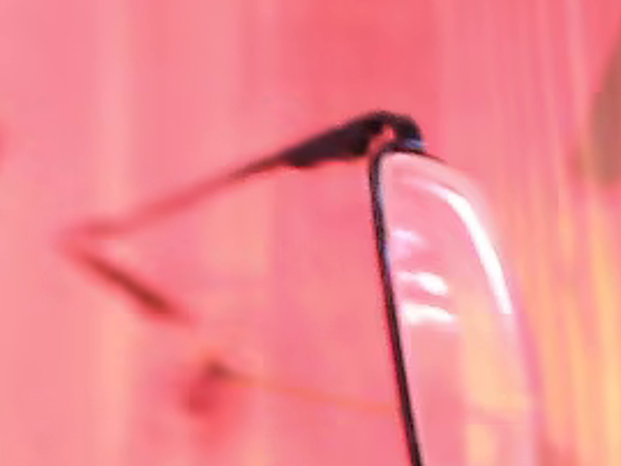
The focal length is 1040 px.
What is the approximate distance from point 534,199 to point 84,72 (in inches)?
5.26

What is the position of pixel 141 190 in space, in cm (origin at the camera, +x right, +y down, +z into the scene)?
(-4.5, -1.1, 29.0)

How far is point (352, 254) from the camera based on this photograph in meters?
0.264

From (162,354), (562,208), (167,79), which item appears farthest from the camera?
(167,79)

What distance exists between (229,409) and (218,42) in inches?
3.97

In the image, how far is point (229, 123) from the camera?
287 millimetres

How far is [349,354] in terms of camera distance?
256 mm

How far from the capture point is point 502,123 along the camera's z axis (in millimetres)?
261

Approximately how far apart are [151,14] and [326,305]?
0.101 meters

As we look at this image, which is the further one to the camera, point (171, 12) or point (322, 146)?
point (171, 12)

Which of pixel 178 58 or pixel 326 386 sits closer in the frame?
pixel 326 386

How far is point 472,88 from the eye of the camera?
26.7cm

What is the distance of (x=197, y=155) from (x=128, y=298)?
4.2cm

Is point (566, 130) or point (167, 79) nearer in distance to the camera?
point (566, 130)

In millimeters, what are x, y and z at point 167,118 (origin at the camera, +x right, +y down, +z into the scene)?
(-38, -30, 294)

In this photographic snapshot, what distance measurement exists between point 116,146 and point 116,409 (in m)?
0.073

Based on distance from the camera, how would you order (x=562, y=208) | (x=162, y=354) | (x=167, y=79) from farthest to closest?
(x=167, y=79) → (x=162, y=354) → (x=562, y=208)

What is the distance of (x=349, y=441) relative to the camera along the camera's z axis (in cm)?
24.9

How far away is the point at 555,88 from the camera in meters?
0.259

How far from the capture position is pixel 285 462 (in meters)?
0.253

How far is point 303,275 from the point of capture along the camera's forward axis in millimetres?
267

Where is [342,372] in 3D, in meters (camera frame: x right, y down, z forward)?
(0.008, 0.034, 0.255)

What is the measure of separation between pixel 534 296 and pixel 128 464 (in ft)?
0.364
